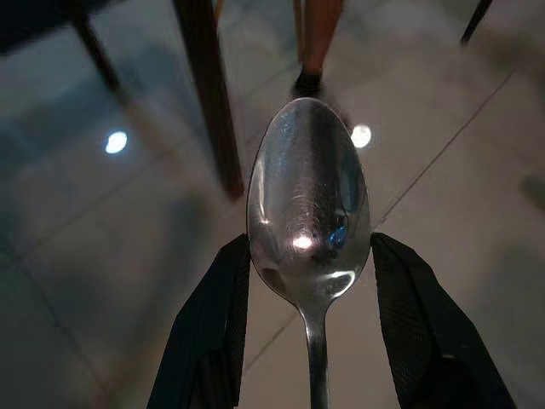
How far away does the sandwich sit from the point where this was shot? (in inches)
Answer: This image doesn't seem to have a sandwich in it.
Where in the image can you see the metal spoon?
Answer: x=308, y=205
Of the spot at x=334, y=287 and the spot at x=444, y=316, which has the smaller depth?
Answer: In the depth comparison of the spot at x=334, y=287 and the spot at x=444, y=316, the closer one is the spot at x=444, y=316.
